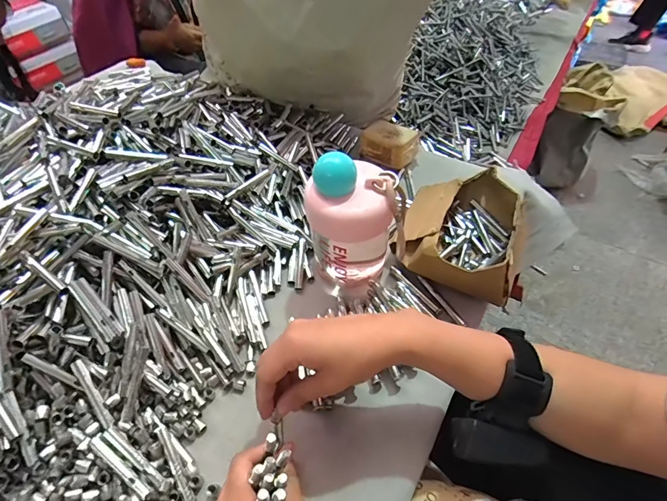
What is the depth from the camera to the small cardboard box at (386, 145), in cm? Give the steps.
Edges: (361, 135), (416, 154)
Physical size parallel to the image plane ≈ 9.1 cm
Size in the image = √((416 − 361)² + (154 − 135)²) = 58 px
Focal length ≈ 380 px
Depth = focal length × physical size / size in the image = 380 × 9.1 / 58 = 59.6 cm
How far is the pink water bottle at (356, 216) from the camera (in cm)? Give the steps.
Edges: (347, 154), (347, 299)
Physical size parallel to the image plane ≈ 15.4 cm
Size in the image = 299 − 154 = 145 px
Depth = focal length × physical size / size in the image = 380 × 15.4 / 145 = 40.4 cm
